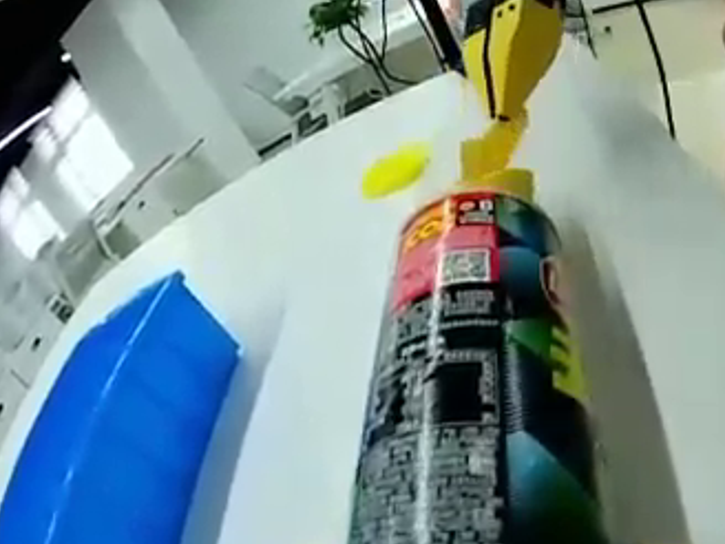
(1) What's the range from the camera to the surface at 292,452 in cm? Roughly is fine. Write numbers in words.
Solution: Twenty-one centimetres
(2) For this image, determine the depth of the surface at 436,427. In cm, please. Roughly is fine. Write numbers in words.
Solution: Nine centimetres
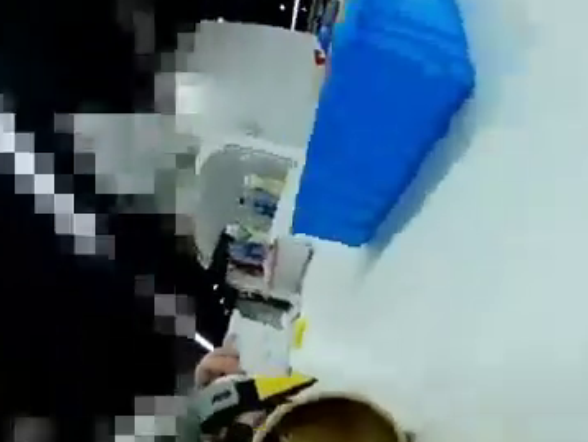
(3) What's the range from the camera to the surface at 493,165 in cm? Roughly is fine. Write numbers in words.
Solution: Thirteen centimetres
(4) For this image, determine the depth of the surface at 482,68. In cm, please. Roughly is fine. Write numbers in words.
Solution: Seventeen centimetres
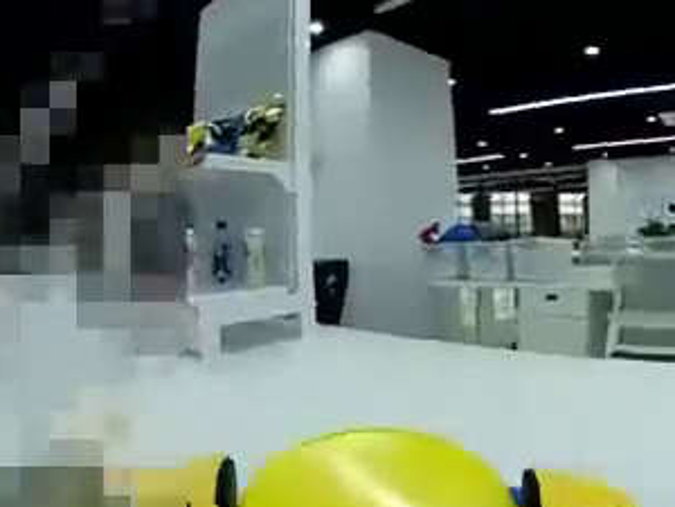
(5) What's the range from the camera to the surface at 205,413 in cm? Roughly is fine. Write numbers in words.
Solution: Eighty-two centimetres
(6) For this image, determine the depth of the surface at 239,262. In cm, please. Roughly is fine. Write numbers in words.
Solution: One hundred fifty-one centimetres
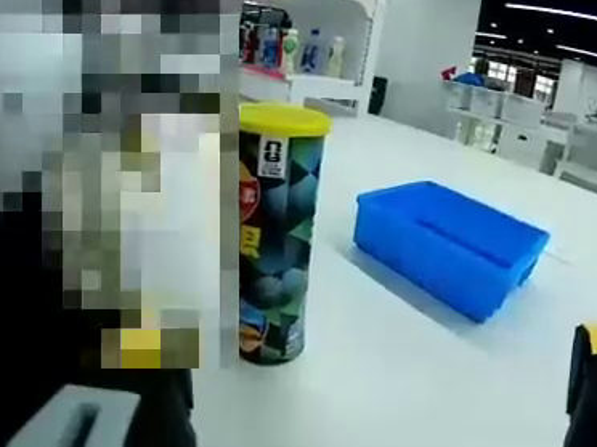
(7) What's the range from the camera to the surface at 515,133 in cm? Roughly is fine. Write numbers in words.
Solution: Two hundred nine centimetres
(8) For this image, determine the depth of the surface at 479,2. In cm, please. Roughly is fine. Write numbers in words.
Solution: Two hundred sixty-nine centimetres
